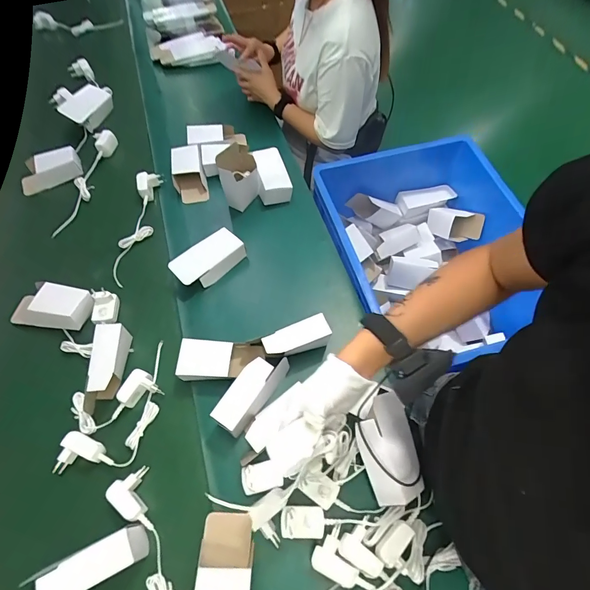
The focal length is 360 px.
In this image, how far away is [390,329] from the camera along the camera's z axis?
40.2cm

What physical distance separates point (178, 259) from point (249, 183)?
0.722 ft

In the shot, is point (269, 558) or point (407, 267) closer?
point (269, 558)

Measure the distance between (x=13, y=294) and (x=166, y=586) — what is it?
612 mm

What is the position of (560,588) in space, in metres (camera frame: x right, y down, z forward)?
(0.149, 0.164, 0.203)

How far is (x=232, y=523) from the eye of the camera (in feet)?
1.61

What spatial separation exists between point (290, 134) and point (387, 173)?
1.052 ft

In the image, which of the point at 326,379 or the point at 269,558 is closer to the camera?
the point at 326,379

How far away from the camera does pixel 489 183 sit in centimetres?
84.3

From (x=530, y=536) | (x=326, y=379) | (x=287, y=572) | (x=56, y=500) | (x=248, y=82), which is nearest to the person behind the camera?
(x=530, y=536)

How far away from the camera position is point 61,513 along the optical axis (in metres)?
0.66

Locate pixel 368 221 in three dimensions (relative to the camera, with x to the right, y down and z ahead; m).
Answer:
(0.203, -0.203, 0.999)

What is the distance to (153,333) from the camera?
70.5cm

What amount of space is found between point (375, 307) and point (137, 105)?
93.0cm

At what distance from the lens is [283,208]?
840 millimetres

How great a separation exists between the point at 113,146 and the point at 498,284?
948 mm

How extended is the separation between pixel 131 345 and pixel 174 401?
0.443 ft

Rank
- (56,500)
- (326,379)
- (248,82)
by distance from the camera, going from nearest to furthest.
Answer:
(326,379) → (56,500) → (248,82)

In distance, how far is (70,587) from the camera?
452 millimetres

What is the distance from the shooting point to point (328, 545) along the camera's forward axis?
0.51 m

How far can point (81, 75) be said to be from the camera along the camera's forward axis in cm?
113.0

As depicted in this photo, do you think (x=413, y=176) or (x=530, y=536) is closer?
(x=530, y=536)

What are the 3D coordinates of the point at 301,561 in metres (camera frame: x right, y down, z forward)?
(0.009, 0.368, 0.500)
